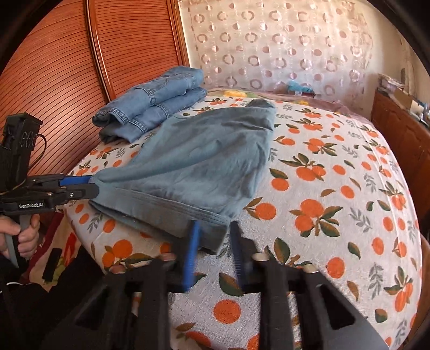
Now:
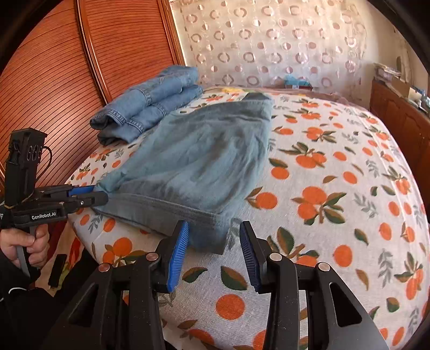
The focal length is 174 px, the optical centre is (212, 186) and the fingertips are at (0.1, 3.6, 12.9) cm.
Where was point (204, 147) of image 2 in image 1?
[206, 152]
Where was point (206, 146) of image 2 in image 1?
[208, 151]
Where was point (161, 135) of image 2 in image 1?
[163, 137]
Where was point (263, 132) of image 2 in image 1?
[265, 141]
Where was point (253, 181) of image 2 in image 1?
[254, 191]
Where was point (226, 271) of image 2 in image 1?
[224, 278]
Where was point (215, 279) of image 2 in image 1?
[214, 284]
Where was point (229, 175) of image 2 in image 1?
[230, 184]
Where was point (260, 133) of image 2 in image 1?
[262, 142]
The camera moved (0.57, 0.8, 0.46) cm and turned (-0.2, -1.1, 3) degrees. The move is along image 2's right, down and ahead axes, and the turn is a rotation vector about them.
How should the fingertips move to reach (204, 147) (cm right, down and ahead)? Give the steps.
Match in image 1: (206, 152)
Lens distortion: small
With the camera's turn undone = (206, 152) rotated by (0.2, 1.1, -3) degrees = (208, 152)
Parallax in y = 152 - 147 = 5 px, too small to triangulate
Estimated depth ≈ 24.1 cm
Right of the camera = (x - centre x) * depth / focal length = (204 - 212) * 24.1 / 174 = -1.1 cm
Down from the camera = (y - centre y) * depth / focal length = (147 - 186) * 24.1 / 174 = -5.4 cm
From the fingertips = (right, down, depth) - fingertips = (-1.1, -5.4, 24.1) - (0.1, 3.6, 12.9) = (-1.2, -9.0, 11.2) cm
Between the fingers? no
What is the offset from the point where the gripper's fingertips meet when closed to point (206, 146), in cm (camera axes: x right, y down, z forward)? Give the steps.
Match in image 1: (208, 151)
Lens distortion: small
With the camera's turn undone = (208, 151) rotated by (0.2, 1.1, -3) degrees = (209, 151)
Parallax in y = 151 - 146 = 5 px, too small to triangulate
Estimated depth ≈ 24.2 cm
Right of the camera = (x - centre x) * depth / focal length = (206 - 212) * 24.2 / 174 = -0.8 cm
Down from the camera = (y - centre y) * depth / focal length = (146 - 186) * 24.2 / 174 = -5.6 cm
From the fingertips = (right, down, depth) - fingertips = (-0.8, -5.6, 24.2) - (0.1, 3.6, 12.9) = (-0.9, -9.2, 11.3) cm
Between the fingers? no
